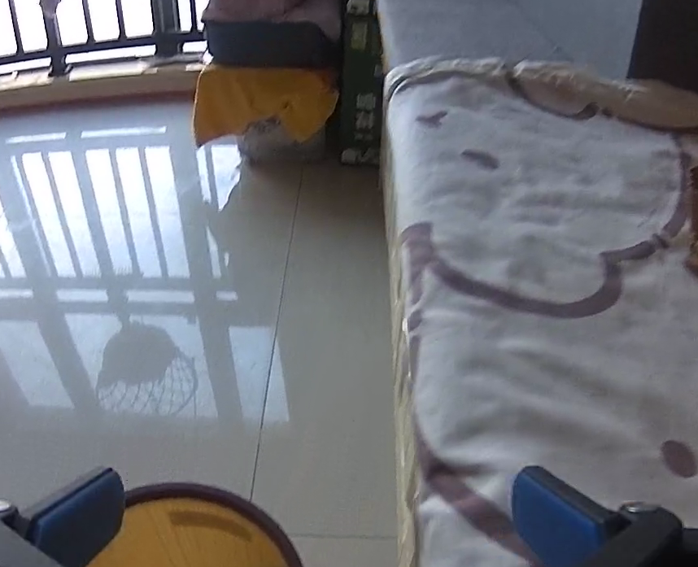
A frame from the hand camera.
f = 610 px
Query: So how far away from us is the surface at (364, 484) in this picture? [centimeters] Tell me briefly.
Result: About 83 cm.
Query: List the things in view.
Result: Patterned cloth, tiled floor, round yellow object, yellow cloth, dark green box, railing, blue gripper fingers
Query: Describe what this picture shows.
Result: A gripper with two blue-padded fingers is held over a shiny tiled floor beside a surface covered with a white and brown patterned cloth, with a round yellow object below and a railing in the background.
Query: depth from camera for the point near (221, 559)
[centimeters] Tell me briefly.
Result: Around 59 cm.
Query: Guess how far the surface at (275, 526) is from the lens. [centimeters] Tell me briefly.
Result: Around 50 cm.
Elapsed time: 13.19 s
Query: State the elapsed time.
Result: The elapsed time is 13.19 s.
